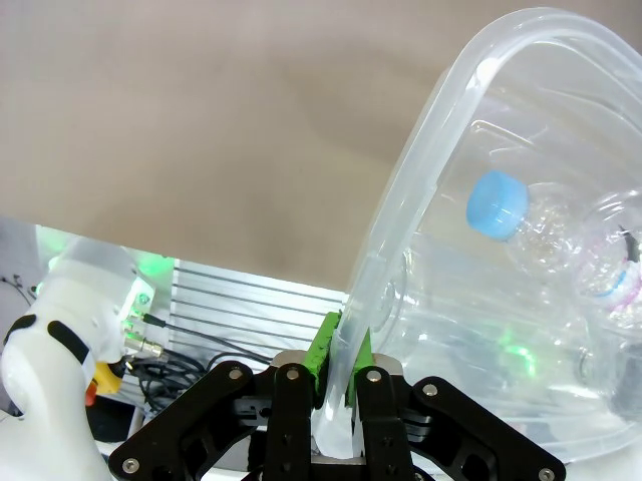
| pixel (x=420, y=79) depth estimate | 28 centimeters. |
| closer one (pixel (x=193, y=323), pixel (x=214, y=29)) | Pixel (x=214, y=29). |
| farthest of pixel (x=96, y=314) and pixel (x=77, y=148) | Pixel (x=96, y=314). |
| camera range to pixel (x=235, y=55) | 26 centimeters. |
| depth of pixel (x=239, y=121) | 28 centimeters. |
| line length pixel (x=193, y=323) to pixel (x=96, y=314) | 18 centimeters. |
